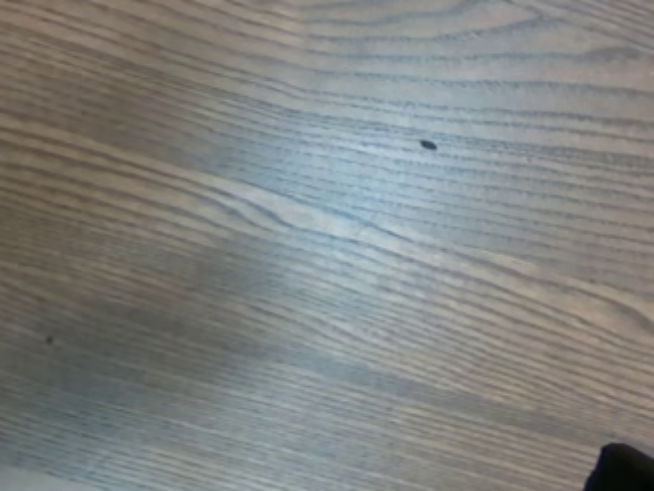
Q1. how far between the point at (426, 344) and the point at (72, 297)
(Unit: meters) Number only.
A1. 0.175

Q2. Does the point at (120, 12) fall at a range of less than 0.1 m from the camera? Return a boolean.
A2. False

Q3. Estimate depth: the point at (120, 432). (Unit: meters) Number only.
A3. 0.306

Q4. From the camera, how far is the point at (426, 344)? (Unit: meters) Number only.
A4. 0.329

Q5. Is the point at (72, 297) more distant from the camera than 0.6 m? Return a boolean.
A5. False

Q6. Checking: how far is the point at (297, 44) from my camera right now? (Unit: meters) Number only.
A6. 0.306

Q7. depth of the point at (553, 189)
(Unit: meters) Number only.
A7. 0.334

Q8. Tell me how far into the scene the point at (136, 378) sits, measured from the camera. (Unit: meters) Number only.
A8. 0.305

